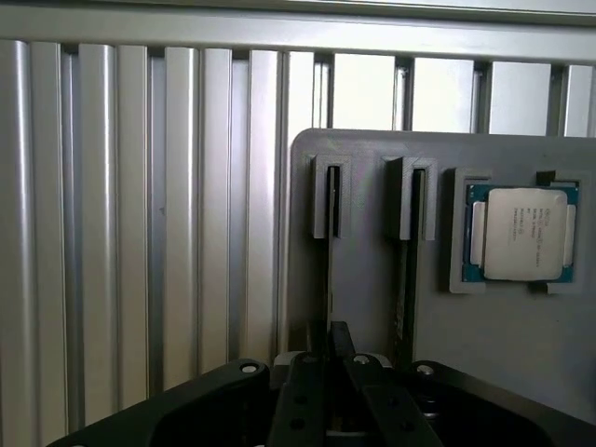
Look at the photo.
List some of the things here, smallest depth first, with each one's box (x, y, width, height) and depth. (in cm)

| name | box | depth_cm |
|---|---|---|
| silver computer processor | [483, 188, 84, 93] | 16.5 |
| gray plastic tray | [287, 129, 309, 294] | 18.3 |

